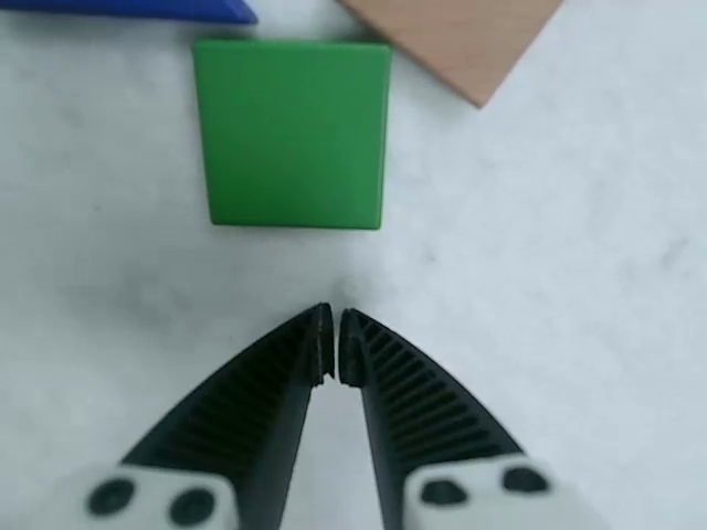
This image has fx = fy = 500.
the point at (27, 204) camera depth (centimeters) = 11.3
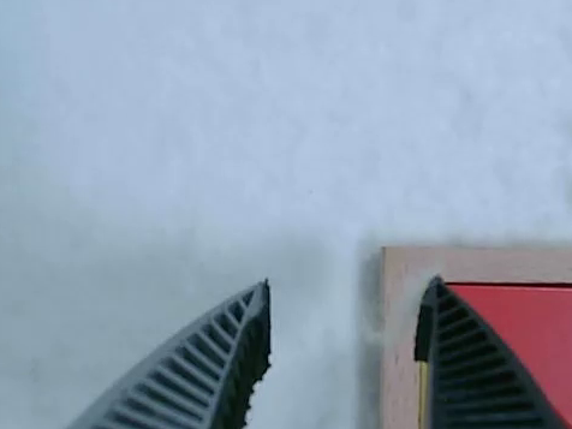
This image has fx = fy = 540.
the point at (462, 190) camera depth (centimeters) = 15.3
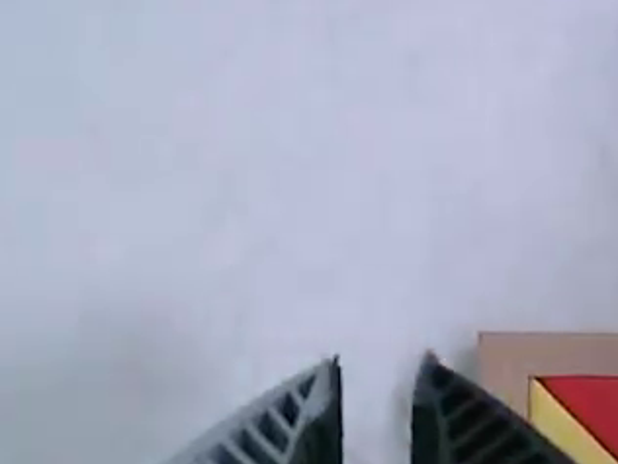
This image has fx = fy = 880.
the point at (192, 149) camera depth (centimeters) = 21.0
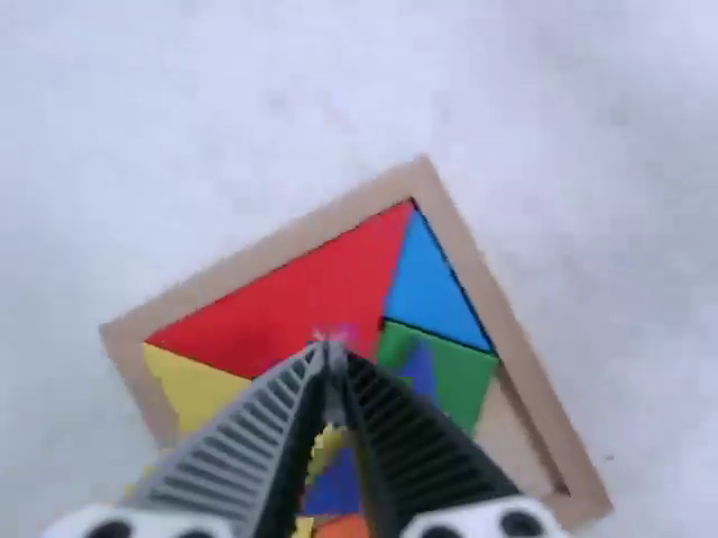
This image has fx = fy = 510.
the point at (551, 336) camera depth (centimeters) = 15.8
